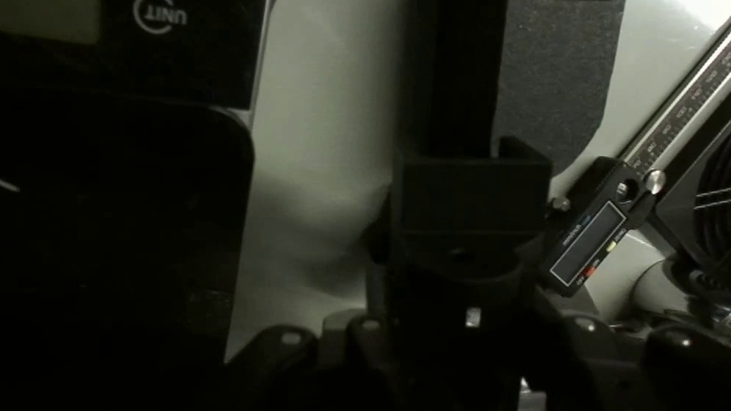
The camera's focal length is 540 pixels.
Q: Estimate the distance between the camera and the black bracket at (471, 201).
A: 14.0 centimeters.
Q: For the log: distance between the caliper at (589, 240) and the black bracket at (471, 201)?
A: 12.4 centimeters.
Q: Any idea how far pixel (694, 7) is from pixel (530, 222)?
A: 16.4 centimeters.
